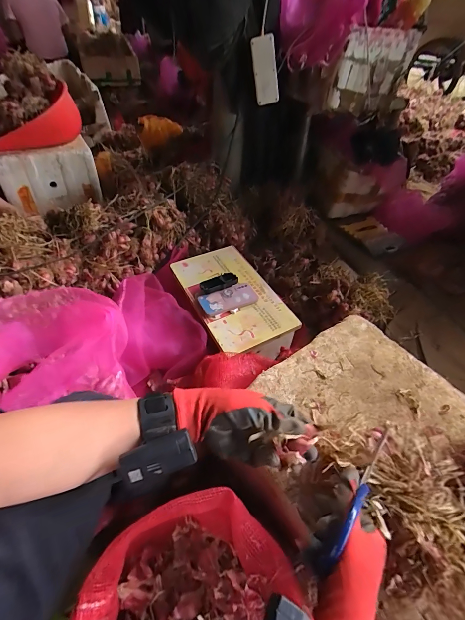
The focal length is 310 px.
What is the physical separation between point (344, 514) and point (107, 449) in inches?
9.86

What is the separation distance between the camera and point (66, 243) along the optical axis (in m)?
1.00

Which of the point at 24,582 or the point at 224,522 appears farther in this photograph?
the point at 224,522

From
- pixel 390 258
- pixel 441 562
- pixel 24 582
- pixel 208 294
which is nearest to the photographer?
pixel 24 582

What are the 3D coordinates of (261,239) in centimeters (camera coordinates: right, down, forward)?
(12.2, -30.1, 132.6)

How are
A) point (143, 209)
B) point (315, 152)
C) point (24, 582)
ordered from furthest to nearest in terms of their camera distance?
point (315, 152) > point (143, 209) > point (24, 582)

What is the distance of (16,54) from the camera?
3.945ft

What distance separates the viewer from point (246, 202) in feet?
5.07

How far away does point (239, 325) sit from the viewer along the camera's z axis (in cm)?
84.7

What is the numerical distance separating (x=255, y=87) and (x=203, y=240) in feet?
1.82

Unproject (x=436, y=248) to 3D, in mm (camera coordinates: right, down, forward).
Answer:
(917, -277, 1406)

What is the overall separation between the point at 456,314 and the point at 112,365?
1.53 metres

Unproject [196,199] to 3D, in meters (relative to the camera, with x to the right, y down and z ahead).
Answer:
(-0.144, -0.442, 1.247)

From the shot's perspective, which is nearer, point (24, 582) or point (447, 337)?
point (24, 582)

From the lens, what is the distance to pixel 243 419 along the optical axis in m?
0.34

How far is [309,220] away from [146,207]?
0.66 m

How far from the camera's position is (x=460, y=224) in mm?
1654

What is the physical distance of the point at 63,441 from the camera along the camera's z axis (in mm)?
293

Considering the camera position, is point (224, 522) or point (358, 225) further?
point (358, 225)

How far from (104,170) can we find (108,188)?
0.286 ft

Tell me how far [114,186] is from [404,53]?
138.3 cm

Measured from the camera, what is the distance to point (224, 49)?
101.6cm

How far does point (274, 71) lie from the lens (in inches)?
40.97
